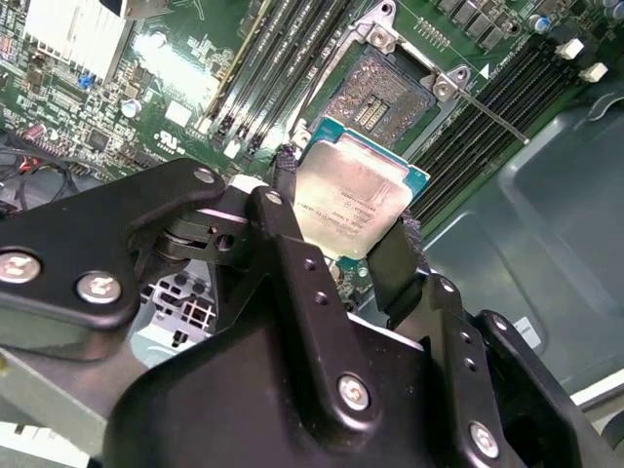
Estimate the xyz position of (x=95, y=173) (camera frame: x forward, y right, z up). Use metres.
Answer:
(0.260, -0.145, 0.040)

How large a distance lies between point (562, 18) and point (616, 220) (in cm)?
11.0

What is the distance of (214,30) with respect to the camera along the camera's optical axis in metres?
0.208

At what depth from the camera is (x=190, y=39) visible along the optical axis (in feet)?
0.692

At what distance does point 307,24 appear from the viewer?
0.666 feet

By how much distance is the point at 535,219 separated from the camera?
0.678ft

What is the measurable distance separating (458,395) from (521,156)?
8.31 inches

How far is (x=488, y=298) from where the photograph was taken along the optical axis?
206 millimetres

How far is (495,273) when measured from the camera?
0.694 ft

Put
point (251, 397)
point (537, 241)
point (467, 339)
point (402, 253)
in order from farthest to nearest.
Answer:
point (537, 241)
point (402, 253)
point (467, 339)
point (251, 397)

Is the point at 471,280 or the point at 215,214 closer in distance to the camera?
the point at 215,214

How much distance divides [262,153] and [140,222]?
175 millimetres

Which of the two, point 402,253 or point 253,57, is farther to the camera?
point 253,57

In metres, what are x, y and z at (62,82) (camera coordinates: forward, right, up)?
(0.226, -0.146, 0.088)

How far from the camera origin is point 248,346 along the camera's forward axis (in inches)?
2.69

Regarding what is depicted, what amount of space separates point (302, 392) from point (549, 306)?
15.7 centimetres

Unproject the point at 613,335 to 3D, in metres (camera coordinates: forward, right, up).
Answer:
(0.144, 0.114, -0.039)

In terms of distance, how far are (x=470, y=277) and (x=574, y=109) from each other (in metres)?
0.114

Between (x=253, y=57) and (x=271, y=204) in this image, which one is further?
(x=253, y=57)

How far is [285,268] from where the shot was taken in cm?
8.2

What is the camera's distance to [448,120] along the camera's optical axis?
0.757ft

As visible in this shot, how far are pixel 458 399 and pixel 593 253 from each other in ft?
0.458

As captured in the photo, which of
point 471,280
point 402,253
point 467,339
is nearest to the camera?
point 467,339
